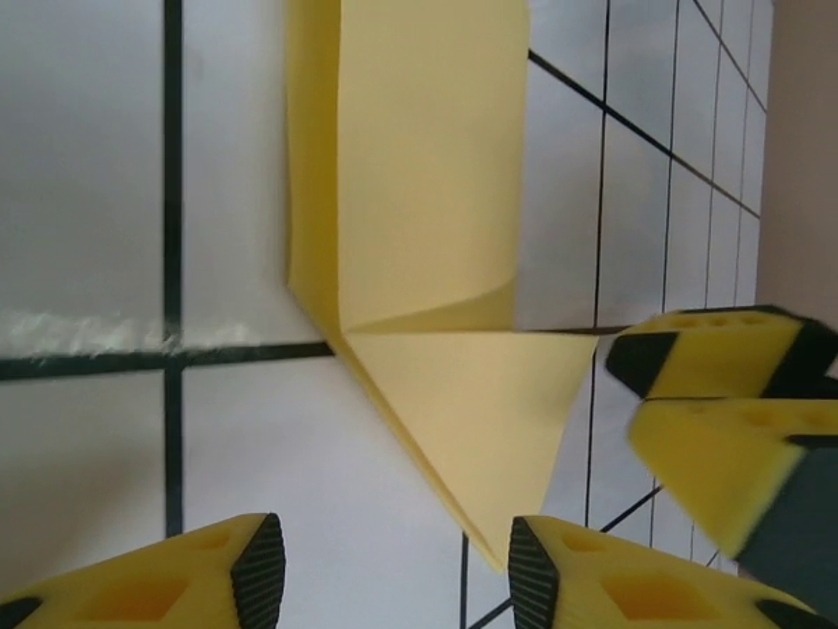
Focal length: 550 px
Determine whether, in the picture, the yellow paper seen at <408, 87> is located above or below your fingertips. above
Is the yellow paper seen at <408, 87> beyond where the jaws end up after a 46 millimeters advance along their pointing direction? yes
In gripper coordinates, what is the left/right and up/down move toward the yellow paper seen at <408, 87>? right by 3 millimeters and up by 67 millimeters
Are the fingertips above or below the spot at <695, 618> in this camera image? above
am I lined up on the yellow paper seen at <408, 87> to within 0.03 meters no
